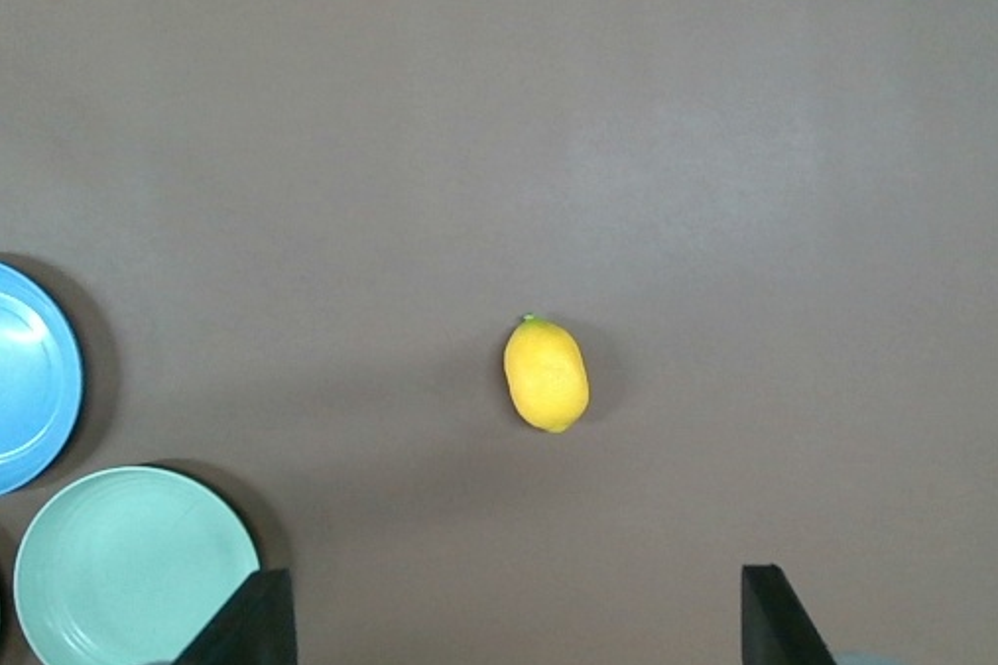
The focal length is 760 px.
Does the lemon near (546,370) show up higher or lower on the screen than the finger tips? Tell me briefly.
The lemon near (546,370) is higher in the picture.

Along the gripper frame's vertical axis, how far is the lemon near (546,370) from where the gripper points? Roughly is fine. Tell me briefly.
It's 4 centimetres down.

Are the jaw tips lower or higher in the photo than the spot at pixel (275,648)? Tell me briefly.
In the photo, the jaw tips appear higher than the spot at pixel (275,648).

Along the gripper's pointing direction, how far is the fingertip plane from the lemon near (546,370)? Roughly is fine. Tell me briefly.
About 41 centimetres, forward only.

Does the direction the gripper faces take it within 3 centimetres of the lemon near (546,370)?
nope

